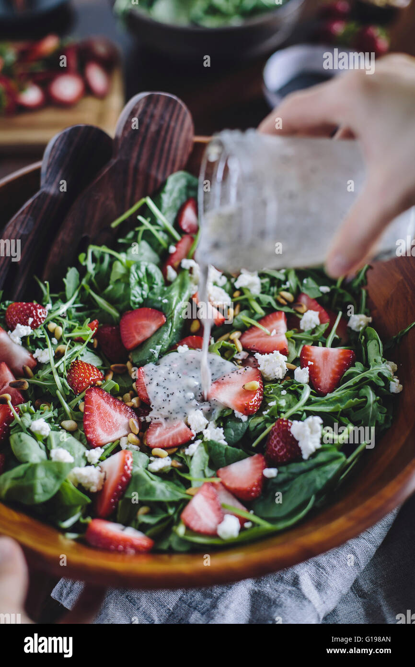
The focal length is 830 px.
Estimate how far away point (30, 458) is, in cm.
47.4
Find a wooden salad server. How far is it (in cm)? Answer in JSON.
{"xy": [125, 174], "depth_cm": 58.2}
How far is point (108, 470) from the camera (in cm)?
48.4
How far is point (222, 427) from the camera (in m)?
0.508
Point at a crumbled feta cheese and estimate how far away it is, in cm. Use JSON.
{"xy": [307, 434], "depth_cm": 47.6}
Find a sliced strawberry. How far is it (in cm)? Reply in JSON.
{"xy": [116, 538], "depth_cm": 45.1}
